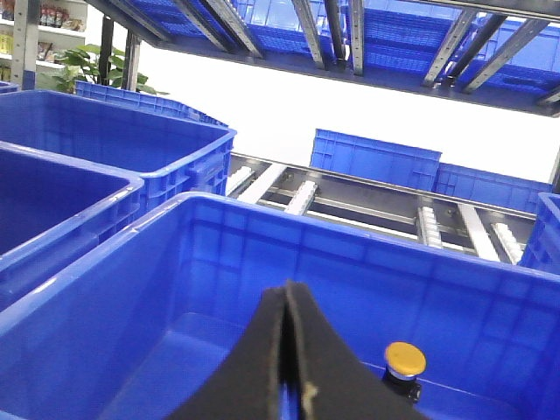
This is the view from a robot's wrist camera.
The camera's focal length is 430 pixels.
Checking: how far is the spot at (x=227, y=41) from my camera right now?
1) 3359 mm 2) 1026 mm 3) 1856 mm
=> 3
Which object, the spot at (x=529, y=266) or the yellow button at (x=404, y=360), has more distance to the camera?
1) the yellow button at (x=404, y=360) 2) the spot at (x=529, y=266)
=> 2
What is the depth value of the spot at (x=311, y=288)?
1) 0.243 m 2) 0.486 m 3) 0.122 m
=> 2
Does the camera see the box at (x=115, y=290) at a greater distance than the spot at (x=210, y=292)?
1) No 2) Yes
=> 1
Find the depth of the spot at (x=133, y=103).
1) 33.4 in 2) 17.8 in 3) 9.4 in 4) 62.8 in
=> 4
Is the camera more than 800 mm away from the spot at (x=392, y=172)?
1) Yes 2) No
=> 1
